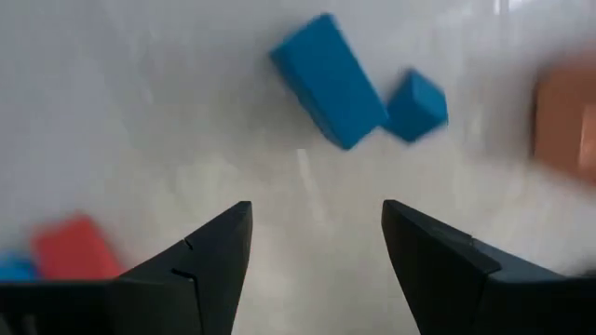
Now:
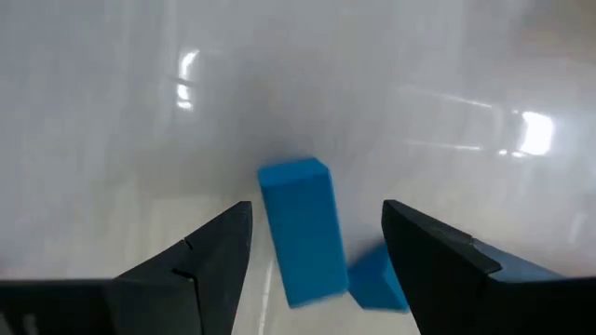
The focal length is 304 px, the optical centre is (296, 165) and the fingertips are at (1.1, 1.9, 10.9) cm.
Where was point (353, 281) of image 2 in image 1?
[391, 116]
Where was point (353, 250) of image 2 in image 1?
[384, 87]
